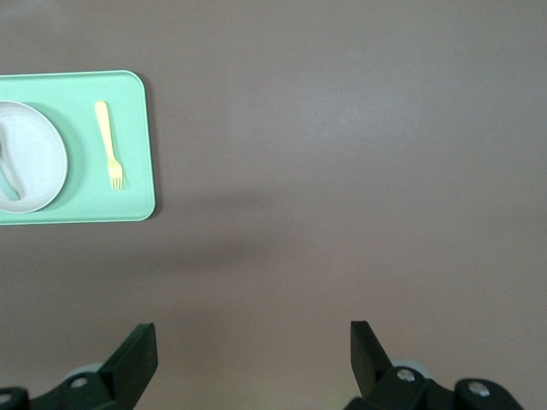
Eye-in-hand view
the spot at pixel (377, 178) distance from lens (metres) ... 0.595
sensor-to-spot at pixel (436, 155) distance (metres) ... 0.585
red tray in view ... nope
lens-to-tray distance (metres) ... 0.614
